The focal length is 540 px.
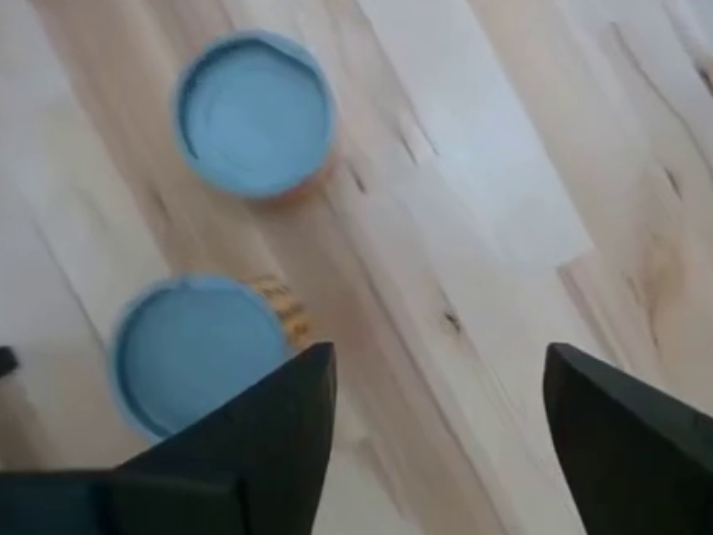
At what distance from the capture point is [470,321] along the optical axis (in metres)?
0.24

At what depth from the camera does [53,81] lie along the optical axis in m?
0.25

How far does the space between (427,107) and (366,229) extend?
6.1 cm

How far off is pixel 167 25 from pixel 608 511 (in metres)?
0.26

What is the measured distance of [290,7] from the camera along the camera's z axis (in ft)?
0.80

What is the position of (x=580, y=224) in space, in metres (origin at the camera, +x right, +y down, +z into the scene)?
(0.102, -0.019, 0.235)

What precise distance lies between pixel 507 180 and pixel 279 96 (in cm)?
10.5

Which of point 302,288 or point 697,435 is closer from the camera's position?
point 697,435

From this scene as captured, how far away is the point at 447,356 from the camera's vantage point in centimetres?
24.1

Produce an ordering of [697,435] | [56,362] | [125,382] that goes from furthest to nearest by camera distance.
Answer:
[56,362]
[125,382]
[697,435]

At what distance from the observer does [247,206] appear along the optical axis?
248 millimetres

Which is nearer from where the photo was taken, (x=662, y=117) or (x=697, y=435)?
(x=697, y=435)

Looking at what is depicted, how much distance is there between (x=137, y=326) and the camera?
196 millimetres

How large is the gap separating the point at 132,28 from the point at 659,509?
10.69 inches

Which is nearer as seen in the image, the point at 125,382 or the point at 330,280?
the point at 125,382

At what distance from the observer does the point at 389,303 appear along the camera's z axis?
243 mm

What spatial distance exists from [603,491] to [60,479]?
0.07m

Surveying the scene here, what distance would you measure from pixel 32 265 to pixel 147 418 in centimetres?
11.1

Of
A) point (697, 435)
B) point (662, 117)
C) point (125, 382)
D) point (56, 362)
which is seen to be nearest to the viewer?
point (697, 435)

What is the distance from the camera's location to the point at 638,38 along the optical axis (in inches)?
9.14

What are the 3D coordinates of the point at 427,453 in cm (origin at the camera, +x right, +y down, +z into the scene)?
(3.3, 8.5, 24.2)

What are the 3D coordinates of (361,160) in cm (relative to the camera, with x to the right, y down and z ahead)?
(0.3, -4.8, 24.3)

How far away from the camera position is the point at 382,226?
24.3 cm
